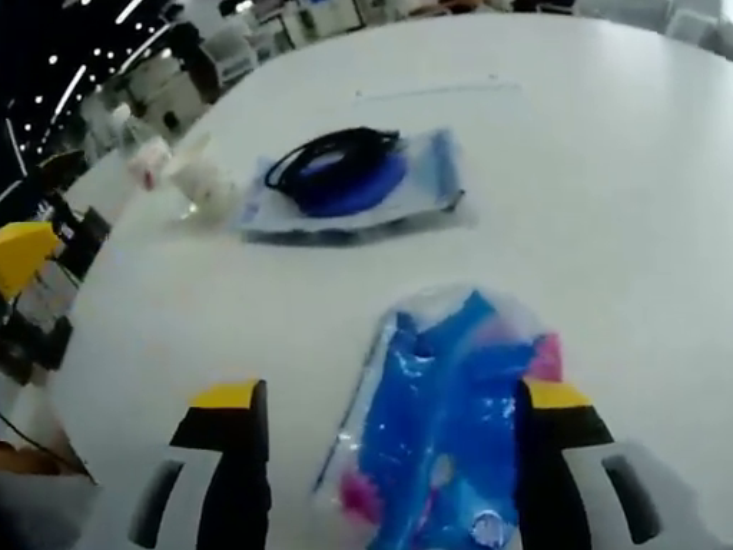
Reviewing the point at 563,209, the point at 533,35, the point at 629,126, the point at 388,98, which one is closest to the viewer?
the point at 563,209

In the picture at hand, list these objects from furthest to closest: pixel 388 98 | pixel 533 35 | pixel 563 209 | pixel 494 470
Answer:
1. pixel 533 35
2. pixel 388 98
3. pixel 563 209
4. pixel 494 470

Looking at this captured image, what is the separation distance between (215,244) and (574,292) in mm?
315

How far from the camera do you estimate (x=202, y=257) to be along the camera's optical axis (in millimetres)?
282

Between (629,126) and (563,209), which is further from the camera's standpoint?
(629,126)

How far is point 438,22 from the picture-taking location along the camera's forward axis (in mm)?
591

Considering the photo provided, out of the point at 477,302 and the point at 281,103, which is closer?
the point at 477,302

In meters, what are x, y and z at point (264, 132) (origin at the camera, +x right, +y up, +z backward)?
(-0.162, 0.216, -0.413)

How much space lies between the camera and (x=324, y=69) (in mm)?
534

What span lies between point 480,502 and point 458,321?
0.299 ft

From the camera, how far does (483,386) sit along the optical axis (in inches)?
5.17

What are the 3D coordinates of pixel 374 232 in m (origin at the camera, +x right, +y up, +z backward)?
(0.006, 0.032, -0.227)

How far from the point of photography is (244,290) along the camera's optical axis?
237 millimetres

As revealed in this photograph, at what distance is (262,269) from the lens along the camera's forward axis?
9.57 inches

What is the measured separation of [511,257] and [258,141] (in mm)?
385

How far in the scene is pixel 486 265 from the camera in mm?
184

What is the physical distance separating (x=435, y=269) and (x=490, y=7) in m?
2.382

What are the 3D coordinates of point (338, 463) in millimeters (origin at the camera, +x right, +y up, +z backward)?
(-17, -104, -144)

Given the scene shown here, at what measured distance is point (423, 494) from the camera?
112 millimetres

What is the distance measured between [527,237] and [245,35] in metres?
2.891

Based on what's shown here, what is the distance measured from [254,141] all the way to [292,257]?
0.274 meters

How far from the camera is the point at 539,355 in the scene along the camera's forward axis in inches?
5.04

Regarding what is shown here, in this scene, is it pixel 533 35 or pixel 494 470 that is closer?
pixel 494 470
